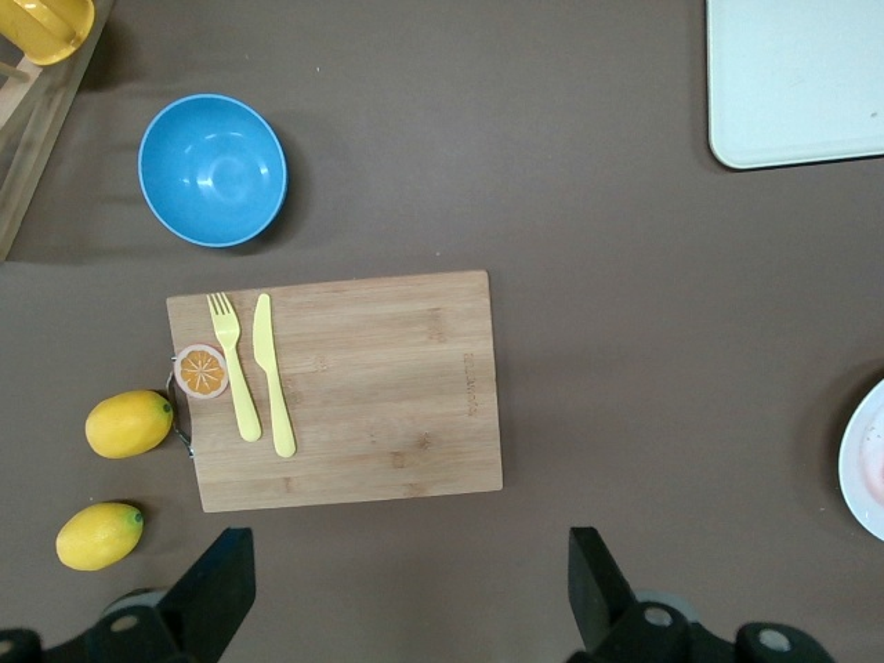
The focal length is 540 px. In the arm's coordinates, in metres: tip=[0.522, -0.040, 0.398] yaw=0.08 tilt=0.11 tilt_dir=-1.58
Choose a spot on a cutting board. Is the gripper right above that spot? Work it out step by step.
Cutting board: at (384, 358)
Going straight down, the gripper lands at: (439, 323)
Gap right in the image ~ -0.057 m
Gap up in the image ~ -0.036 m
Image right, in the arm's axes = (cos(yaw), sin(yaw)) = (cos(0.08), sin(0.08)) = (0.997, 0.080)
Image up, in the arm's axes = (-sin(yaw), cos(yaw)) = (-0.080, 0.997)
Move = gap right * image right + gap up * image up = -0.057 * (0.997, 0.080) + (-0.036) * (-0.080, 0.997) = (-0.054, -0.040) m
Goal = tip + move = (0.522, -0.040) + (-0.054, -0.040) = (0.468, -0.080) m
Distance to move = sqrt((-0.054)**2 + (-0.040)**2) = 0.067 m
Lined up (within 0.02 m)? 0.067 >= 0.02, so no
